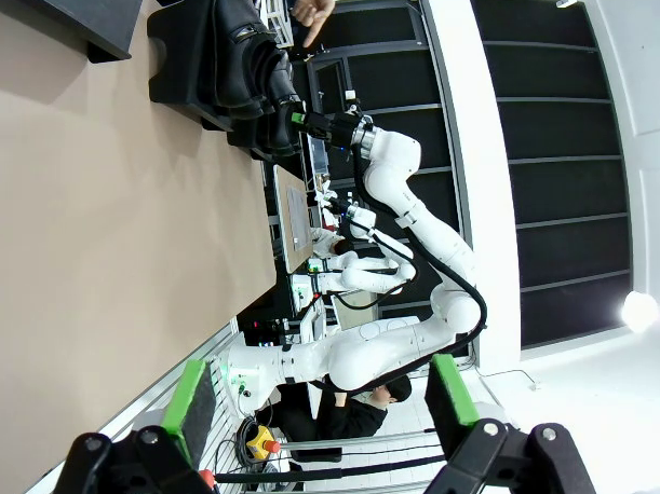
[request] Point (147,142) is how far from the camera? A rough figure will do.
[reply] 51 cm
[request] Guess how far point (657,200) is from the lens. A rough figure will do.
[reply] 344 cm
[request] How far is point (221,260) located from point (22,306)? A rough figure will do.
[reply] 52 cm
